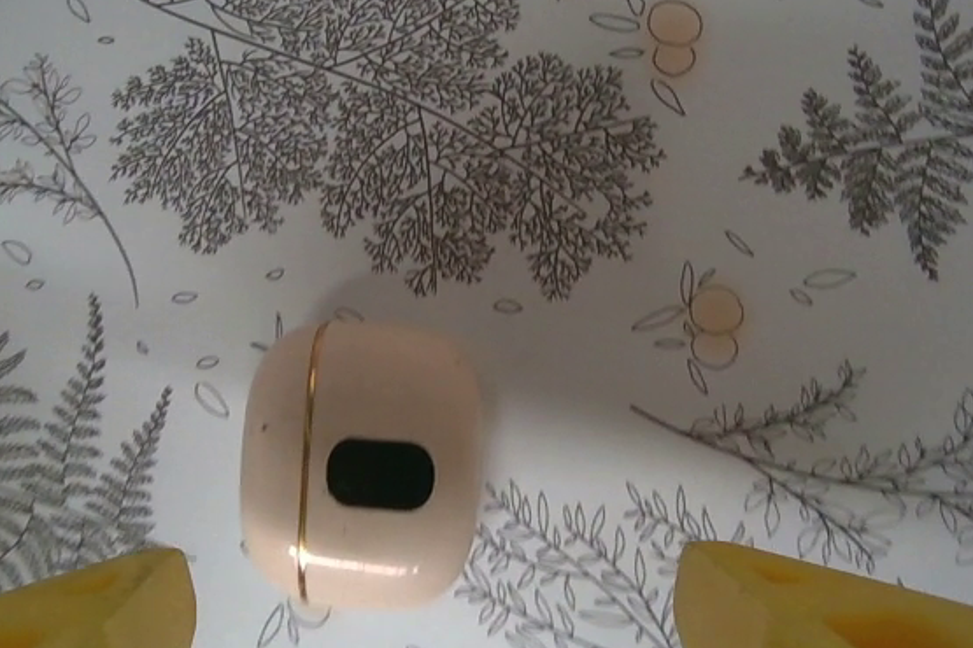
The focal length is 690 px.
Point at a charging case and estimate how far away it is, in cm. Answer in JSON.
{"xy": [365, 466], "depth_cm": 12.0}
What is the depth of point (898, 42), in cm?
13.4
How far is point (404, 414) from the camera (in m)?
0.120
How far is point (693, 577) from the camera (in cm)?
8.8
